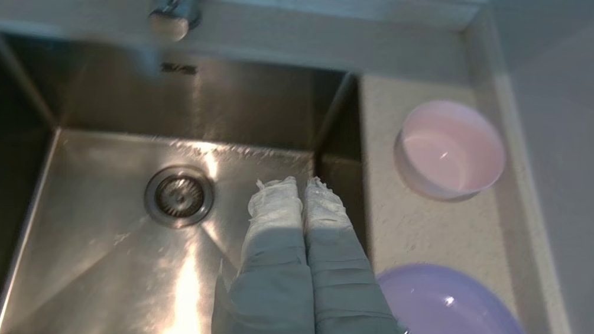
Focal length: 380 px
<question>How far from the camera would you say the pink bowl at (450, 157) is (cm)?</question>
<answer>47.0</answer>
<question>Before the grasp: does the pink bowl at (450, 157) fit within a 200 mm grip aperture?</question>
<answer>yep</answer>
